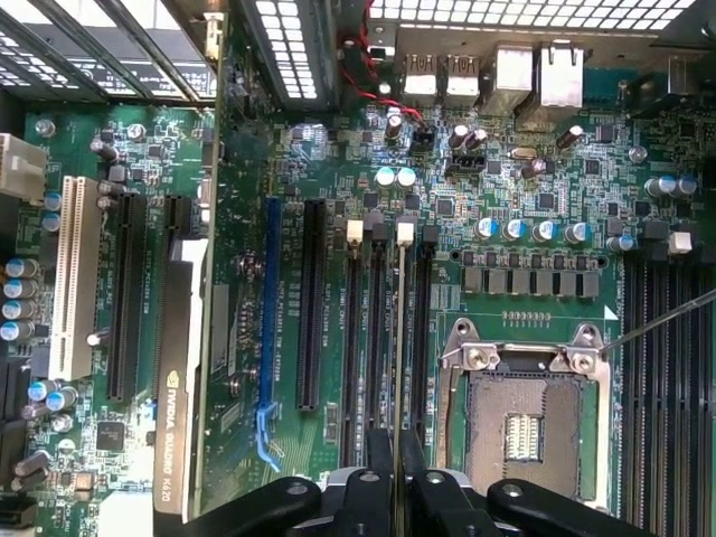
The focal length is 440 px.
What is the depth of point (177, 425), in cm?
12.4
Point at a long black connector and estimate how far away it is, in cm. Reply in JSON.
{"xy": [314, 207], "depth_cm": 19.2}
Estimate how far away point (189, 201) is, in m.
0.20
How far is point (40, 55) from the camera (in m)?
0.16
